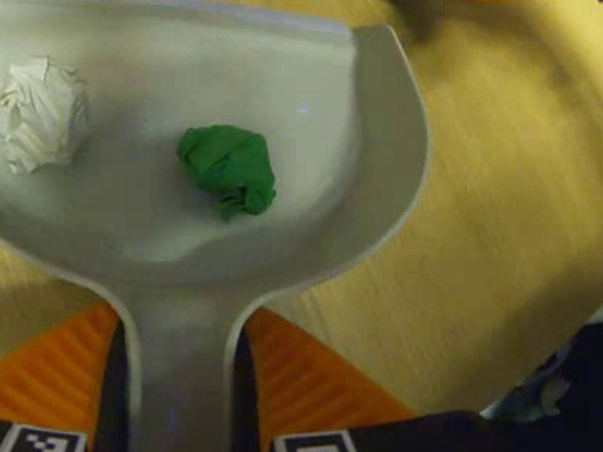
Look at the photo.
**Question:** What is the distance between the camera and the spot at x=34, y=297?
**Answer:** 16.7 centimeters.

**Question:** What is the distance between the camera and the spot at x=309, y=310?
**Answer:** 21.3 centimeters.

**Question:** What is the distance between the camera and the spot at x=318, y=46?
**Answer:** 19.9 centimeters.

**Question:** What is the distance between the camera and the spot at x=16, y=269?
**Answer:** 16.6 centimeters.

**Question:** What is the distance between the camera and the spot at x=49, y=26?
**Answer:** 15.4 centimeters.

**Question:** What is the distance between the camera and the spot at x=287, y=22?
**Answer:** 18.8 centimeters.

